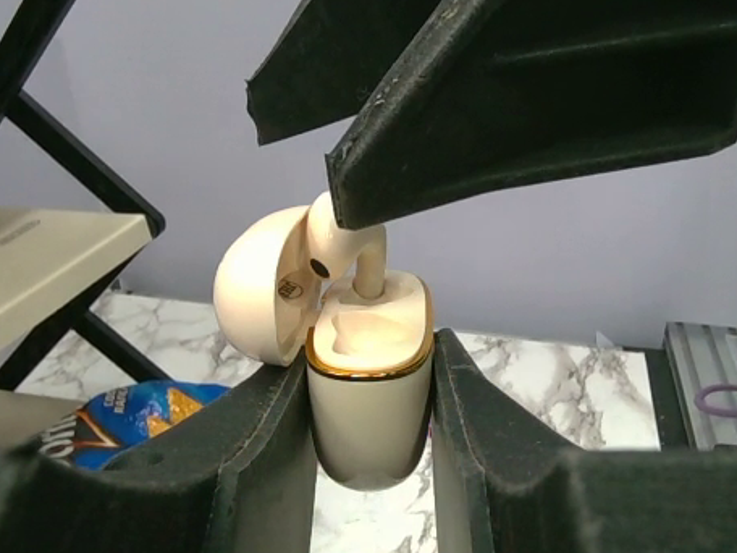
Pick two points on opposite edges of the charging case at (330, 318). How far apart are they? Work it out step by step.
Real span ≈ 4.9 cm
Endpoints: (259, 222), (424, 444)
Apparent span = √((424 − 259)² + (444 − 222)²) = 277 px
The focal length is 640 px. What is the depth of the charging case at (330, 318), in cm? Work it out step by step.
Distance from the camera = focal length × real span ÷ apparent span = 640 × 4.9 ÷ 277 = 11.3 cm
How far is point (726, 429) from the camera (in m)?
0.60
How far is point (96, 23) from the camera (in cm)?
73.2
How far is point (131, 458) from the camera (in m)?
0.08
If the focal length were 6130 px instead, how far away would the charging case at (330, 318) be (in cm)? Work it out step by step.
Distance from the camera = focal length × real span ÷ apparent span = 6130 × 4.9 ÷ 277 = 108.4 cm
